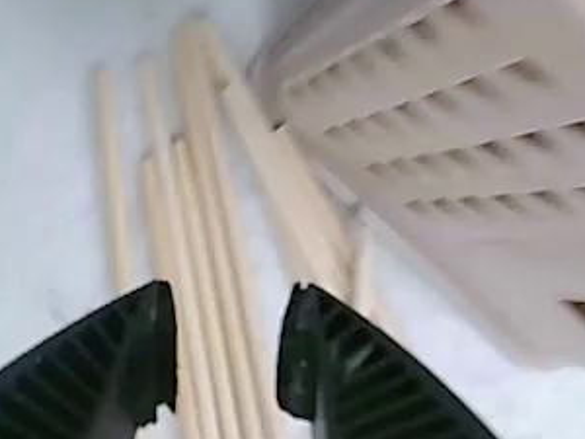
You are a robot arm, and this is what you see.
The loose chopsticks at (203,211) is how far from the camera?
A: 28 cm
B: 58 cm
A: 28 cm
The spot at pixel (260,137) is how far from the camera?
A: 8 cm
B: 5 cm
C: 16 cm
D: 29 cm
D: 29 cm
The spot at pixel (390,256) is how far from the camera?
A: 8 cm
B: 4 cm
C: 30 cm
D: 15 cm
C: 30 cm
The spot at pixel (498,397) is how far from the camera?
A: 31 cm
B: 61 cm
C: 123 cm
A: 31 cm
The spot at pixel (459,270) is how far from the camera?
A: 4 cm
B: 8 cm
C: 28 cm
D: 15 cm
C: 28 cm
